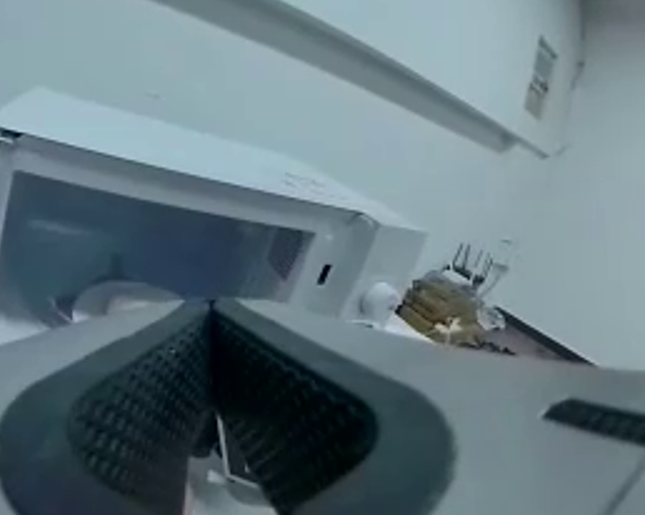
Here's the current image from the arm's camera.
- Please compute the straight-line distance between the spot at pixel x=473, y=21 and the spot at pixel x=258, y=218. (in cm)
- 212.4 centimeters
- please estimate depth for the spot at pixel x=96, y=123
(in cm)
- 31.0 centimeters
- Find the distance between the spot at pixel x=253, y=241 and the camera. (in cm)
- 47.5 centimeters
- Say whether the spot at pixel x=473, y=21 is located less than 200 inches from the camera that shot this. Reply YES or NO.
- YES
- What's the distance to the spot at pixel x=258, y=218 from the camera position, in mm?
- 335 millimeters
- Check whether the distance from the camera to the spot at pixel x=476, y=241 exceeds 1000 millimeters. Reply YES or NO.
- YES
